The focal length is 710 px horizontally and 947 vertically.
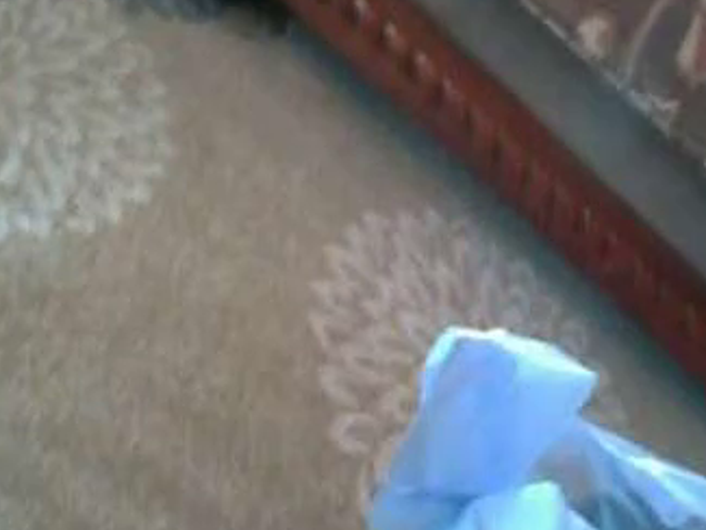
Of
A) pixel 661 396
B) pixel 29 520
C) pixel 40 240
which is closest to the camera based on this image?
pixel 29 520

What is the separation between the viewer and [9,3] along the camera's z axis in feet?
2.470

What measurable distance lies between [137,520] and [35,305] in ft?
0.514

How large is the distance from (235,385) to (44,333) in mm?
150

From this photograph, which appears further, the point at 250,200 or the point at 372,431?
the point at 250,200

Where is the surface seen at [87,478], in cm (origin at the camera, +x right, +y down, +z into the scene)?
(-18.7, 11.5, 52.2)

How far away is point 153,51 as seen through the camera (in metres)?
0.824

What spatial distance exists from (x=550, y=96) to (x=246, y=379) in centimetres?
41.6

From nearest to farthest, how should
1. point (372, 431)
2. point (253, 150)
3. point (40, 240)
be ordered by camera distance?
1. point (40, 240)
2. point (372, 431)
3. point (253, 150)

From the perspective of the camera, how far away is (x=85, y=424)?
54.3 centimetres

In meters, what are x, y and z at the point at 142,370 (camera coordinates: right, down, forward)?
(-0.167, 0.065, 0.592)

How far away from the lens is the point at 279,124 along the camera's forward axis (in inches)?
33.96

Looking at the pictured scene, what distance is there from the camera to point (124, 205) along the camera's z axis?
0.681 metres

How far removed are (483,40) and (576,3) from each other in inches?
5.96

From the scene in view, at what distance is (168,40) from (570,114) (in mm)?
459

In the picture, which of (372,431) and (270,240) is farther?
(270,240)

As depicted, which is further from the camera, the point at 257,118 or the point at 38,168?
the point at 257,118

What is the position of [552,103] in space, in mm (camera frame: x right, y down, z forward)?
(229, -138, 796)

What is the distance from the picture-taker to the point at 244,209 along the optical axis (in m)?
0.754

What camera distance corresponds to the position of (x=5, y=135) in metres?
0.658

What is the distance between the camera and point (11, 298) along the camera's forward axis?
0.573 metres

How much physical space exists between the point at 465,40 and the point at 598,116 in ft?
0.532

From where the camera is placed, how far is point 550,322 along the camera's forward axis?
2.992 feet
